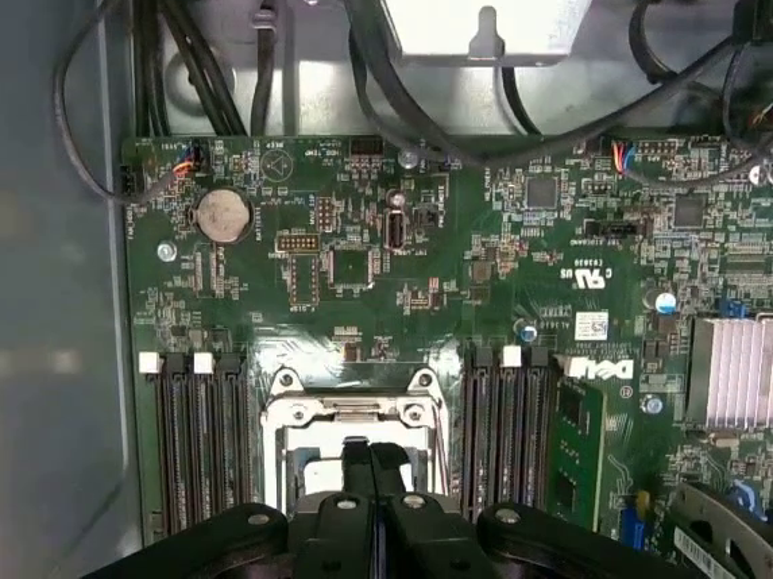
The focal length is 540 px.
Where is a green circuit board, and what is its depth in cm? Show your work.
Pixel: (366, 267)
Opposite edges: (132, 339), (689, 347)
Span in pixels = sqrt((689 - 132)**2 + (347 - 339)**2) = 557 px
Actual span ~ 22.5 cm
Distance from the camera = focal length * actual span / span in pixels = 540 * 22.5 / 557 = 21.8 cm
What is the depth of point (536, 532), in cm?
10.2
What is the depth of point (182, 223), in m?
0.209
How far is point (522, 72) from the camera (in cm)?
21.4
